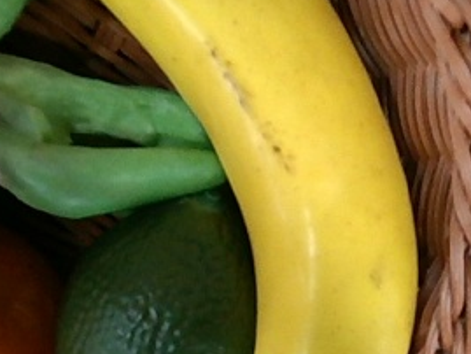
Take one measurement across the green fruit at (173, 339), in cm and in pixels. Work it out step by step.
Real size: about 5.0 cm
Edges: (58, 339), (253, 339)
Size in pixels = 253 - 58 = 195 px
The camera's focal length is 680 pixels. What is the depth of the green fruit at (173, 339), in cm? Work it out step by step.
Distance from the camera = focal length * real size / size in pixels = 680 * 5.0 / 195 = 17.4 cm
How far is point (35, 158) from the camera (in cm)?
15.6
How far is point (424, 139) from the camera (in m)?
0.156
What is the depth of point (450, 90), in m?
0.136
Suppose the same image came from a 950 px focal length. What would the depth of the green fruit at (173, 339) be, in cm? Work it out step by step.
Distance from the camera = focal length * real size / size in pixels = 950 * 5.0 / 195 = 24.4 cm
